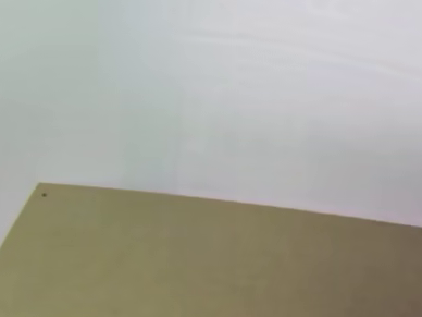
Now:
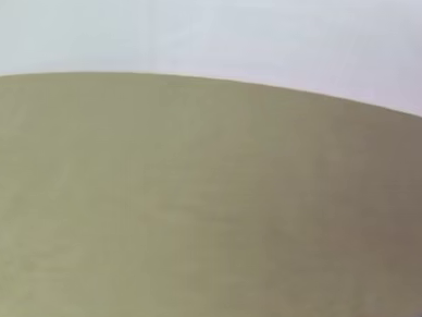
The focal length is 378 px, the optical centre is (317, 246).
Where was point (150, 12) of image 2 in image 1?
[187, 152]
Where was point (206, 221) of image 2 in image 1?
[231, 287]
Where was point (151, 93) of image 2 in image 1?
[189, 207]
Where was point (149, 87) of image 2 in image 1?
[187, 204]
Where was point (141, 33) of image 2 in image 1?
[181, 165]
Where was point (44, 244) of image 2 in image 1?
[124, 296]
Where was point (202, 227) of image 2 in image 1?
[229, 290]
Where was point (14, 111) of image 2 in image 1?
[90, 210]
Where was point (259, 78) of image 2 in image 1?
[259, 199]
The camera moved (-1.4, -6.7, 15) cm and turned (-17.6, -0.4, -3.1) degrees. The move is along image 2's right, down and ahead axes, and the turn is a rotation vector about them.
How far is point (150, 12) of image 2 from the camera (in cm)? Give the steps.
Match in image 1: (187, 152)
Lens distortion: too large to triangulate
Estimated depth ≈ 24.4 cm
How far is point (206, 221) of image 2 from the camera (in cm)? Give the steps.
Match in image 1: (231, 287)
Lens distortion: too large to triangulate
Estimated depth ≈ 24.6 cm
